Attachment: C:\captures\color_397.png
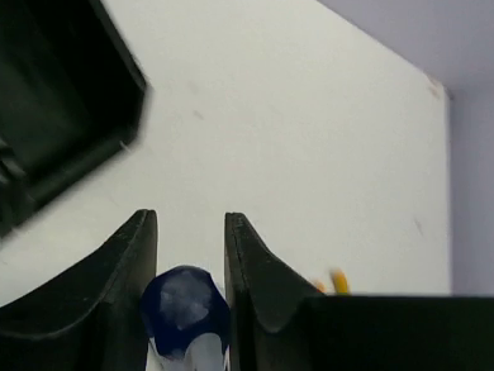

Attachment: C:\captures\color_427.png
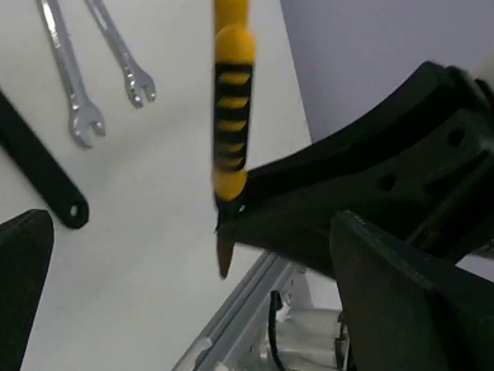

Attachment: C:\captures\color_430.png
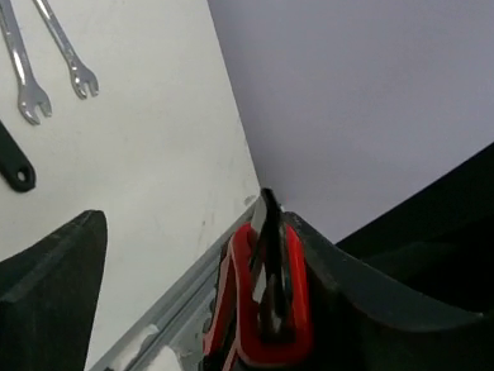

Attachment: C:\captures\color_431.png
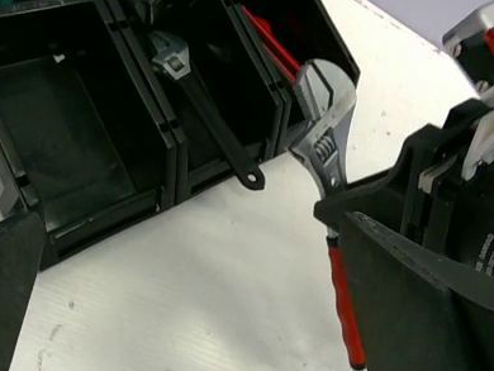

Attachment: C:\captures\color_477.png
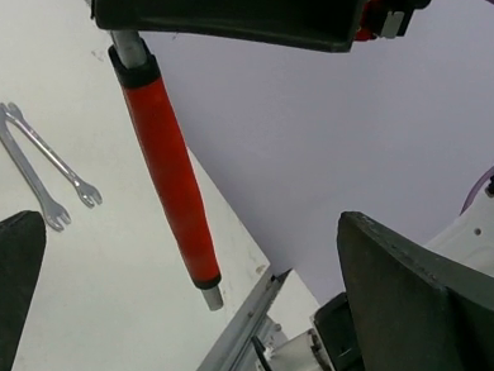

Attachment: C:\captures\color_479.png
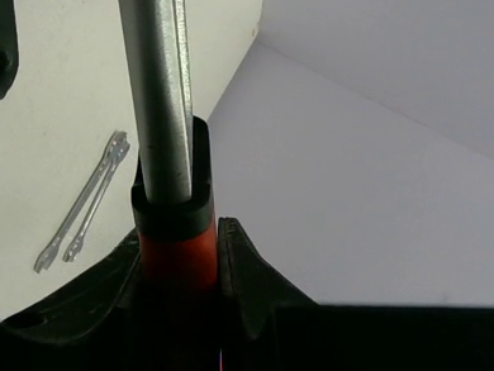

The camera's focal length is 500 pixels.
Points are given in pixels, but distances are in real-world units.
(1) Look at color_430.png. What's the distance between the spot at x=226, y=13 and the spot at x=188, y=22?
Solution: 12.6 cm
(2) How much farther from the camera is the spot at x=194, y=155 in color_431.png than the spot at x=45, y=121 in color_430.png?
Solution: 7.5 cm
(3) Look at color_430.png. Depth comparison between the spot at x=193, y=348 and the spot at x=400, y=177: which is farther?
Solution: The spot at x=400, y=177
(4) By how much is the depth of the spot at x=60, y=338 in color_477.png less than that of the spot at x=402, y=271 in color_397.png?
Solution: 32.1 cm
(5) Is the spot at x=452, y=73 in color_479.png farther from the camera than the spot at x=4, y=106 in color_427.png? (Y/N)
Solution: Y
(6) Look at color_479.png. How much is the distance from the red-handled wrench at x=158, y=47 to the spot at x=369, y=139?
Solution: 93.2 cm
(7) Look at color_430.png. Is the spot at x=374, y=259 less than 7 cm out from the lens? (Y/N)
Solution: N
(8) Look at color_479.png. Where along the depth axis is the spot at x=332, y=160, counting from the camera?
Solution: 95.7 cm
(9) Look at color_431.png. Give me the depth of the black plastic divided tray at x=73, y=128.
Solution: 40.8 cm
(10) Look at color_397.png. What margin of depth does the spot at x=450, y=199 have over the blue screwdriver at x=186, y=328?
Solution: 72.5 cm
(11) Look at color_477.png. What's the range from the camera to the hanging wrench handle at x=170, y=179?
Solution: 17.6 cm
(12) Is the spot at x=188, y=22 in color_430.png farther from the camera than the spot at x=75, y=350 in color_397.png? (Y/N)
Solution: Y
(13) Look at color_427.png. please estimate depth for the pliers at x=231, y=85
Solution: 17.0 cm
